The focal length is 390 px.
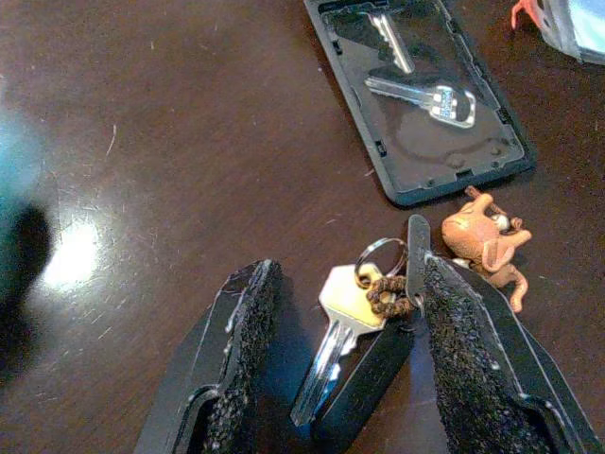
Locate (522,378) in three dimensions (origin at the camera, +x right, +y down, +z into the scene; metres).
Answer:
(0.037, 0.026, 0.065)

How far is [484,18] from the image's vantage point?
181mm

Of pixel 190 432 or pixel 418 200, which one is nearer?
pixel 190 432

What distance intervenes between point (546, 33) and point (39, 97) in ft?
0.71

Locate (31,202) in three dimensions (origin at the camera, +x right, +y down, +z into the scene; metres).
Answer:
(-0.089, -0.007, 0.123)

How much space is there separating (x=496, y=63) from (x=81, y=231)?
18.2 centimetres

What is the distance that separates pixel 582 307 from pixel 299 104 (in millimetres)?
125

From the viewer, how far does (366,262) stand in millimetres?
128

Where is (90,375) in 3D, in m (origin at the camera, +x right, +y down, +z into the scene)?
(-0.060, 0.041, 0.106)

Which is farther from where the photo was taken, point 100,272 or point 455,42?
point 455,42

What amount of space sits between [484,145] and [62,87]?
0.16 meters

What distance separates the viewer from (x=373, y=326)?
11.6 cm

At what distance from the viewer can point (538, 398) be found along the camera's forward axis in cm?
6.2

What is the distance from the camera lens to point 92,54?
0.490 feet

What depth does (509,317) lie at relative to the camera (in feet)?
0.25

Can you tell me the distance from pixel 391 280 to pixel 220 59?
0.362 ft

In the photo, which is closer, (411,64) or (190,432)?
(190,432)

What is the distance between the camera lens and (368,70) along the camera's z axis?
15.8 centimetres

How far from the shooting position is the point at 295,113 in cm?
15.0

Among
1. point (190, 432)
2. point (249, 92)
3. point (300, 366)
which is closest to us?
point (190, 432)

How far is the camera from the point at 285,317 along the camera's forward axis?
11.9 centimetres

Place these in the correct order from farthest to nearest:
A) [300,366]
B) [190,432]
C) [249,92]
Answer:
1. [249,92]
2. [300,366]
3. [190,432]

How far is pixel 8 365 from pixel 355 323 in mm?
98
